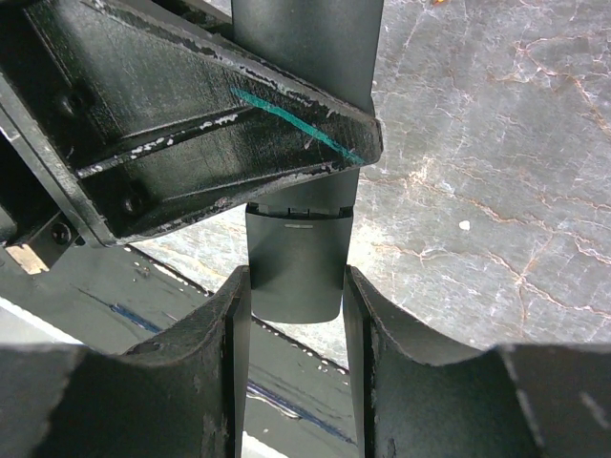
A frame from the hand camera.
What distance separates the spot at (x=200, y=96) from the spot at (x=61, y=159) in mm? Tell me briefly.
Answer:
Straight line: 37 millimetres.
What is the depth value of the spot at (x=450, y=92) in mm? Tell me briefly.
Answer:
About 227 millimetres from the camera.
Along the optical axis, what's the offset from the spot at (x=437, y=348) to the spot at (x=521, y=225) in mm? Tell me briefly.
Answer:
By about 174 millimetres.
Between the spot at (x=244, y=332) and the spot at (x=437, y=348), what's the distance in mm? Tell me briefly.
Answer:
Around 61 millimetres, point to point.
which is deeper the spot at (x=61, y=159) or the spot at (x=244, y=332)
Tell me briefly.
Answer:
The spot at (x=244, y=332) is further away.
